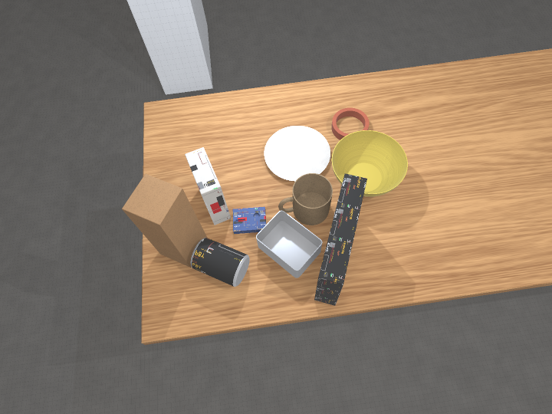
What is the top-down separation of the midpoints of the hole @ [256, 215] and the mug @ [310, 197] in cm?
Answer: 13.1
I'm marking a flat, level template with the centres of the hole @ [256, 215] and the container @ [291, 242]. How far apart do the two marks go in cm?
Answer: 10.8
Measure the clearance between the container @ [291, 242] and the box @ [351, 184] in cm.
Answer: 1.2
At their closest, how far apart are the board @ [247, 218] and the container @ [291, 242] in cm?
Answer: 0.6
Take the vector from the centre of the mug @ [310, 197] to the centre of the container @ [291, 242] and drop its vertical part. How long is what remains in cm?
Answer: 11.3
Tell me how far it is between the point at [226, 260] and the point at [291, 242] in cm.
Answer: 16.9
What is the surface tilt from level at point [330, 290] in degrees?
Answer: 90
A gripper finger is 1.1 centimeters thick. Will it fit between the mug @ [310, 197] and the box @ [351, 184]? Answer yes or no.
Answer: Yes
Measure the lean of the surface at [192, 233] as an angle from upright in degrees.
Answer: 0
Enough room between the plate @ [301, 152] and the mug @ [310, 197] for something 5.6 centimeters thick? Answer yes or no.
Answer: No
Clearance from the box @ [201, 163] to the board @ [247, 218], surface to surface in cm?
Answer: 0.6
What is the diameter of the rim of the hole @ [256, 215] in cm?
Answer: 1.5
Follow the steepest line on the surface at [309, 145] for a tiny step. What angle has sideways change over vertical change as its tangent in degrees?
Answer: 90
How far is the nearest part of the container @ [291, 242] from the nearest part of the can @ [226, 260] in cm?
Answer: 3.7
